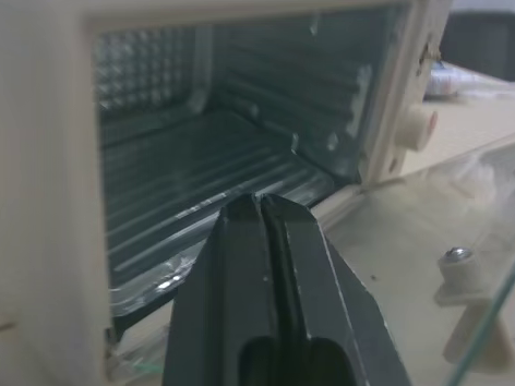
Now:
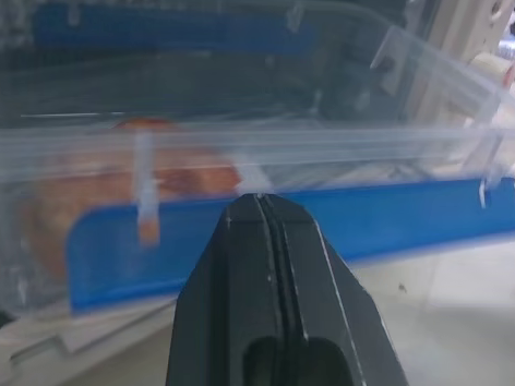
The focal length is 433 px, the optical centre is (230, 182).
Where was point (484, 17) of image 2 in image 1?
[412, 81]
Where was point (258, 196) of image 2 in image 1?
on the gripper
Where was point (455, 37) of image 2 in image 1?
[394, 96]
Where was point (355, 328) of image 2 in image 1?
on the gripper
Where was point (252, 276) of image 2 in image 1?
on the gripper
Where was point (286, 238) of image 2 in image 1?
on the gripper
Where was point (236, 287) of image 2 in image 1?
on the gripper
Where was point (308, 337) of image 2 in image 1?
on the gripper
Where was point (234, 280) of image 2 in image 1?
on the gripper
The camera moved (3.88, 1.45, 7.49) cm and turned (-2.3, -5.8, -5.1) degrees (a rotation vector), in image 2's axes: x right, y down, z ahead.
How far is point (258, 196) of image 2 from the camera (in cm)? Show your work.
In image 1: it moves with the camera, so can't triangulate
Depth by eye ≈ 8.7 cm
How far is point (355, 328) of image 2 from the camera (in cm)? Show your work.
In image 1: it moves with the camera, so can't triangulate
Depth by eye ≈ 6.1 cm
